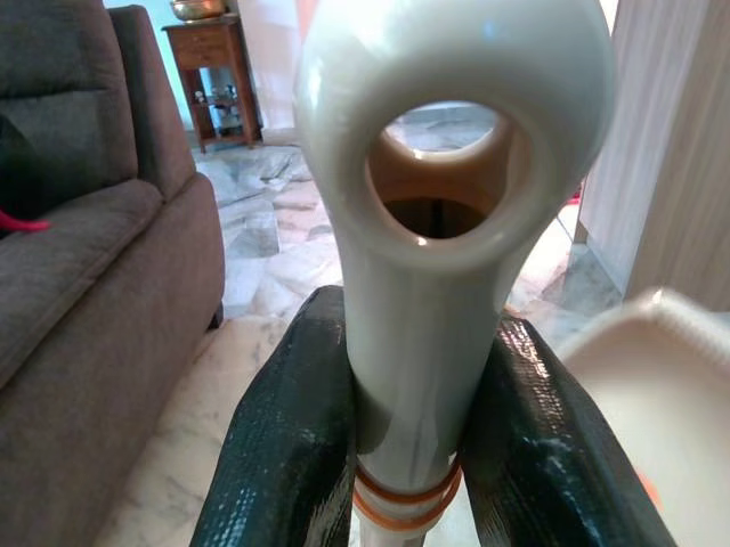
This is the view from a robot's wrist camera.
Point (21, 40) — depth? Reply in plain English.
Point (21, 40) sits 79.0 cm from the camera.
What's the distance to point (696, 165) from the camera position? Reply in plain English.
Point (696, 165) has a depth from the camera of 100.1 cm.
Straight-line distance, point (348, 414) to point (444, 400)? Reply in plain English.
From point (348, 414) to point (444, 400) it is 1.5 cm.
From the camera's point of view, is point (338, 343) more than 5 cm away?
yes
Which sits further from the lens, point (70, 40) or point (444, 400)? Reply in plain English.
For point (444, 400) versus point (70, 40), the deeper object is point (70, 40).
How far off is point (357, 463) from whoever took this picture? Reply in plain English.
Measured from the camera, point (357, 463) is 7.5 cm away.
